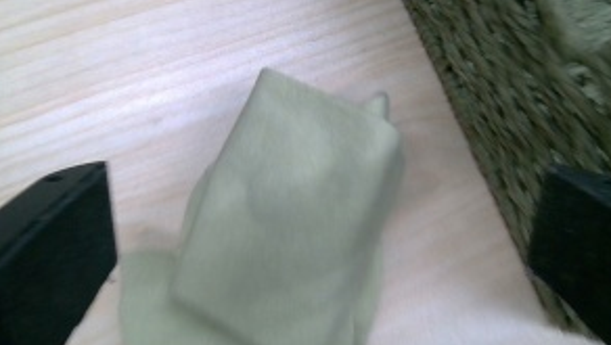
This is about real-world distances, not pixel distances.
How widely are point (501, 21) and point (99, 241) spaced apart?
0.131 m

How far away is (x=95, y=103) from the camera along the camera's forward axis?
0.606 ft

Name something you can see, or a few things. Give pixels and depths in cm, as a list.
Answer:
- pale green sock (283,245): 15.4 cm

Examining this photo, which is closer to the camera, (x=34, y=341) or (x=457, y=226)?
(x=34, y=341)

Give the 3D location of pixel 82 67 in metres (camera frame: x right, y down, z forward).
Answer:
(-0.093, -0.043, 0.186)

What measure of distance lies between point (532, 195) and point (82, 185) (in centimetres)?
14.6

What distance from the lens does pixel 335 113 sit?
160 mm

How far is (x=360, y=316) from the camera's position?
177 millimetres

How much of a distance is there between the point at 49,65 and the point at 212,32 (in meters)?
0.069

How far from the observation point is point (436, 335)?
18.1cm

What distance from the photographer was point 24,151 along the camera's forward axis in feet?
0.591

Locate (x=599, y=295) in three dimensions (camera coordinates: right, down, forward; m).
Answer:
(0.050, 0.021, 0.078)

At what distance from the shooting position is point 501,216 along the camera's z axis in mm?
188

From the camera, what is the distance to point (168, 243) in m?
0.179

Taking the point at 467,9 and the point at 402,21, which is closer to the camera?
the point at 467,9

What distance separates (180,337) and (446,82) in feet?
0.486

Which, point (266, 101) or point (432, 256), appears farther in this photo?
point (432, 256)

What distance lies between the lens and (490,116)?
0.553 ft
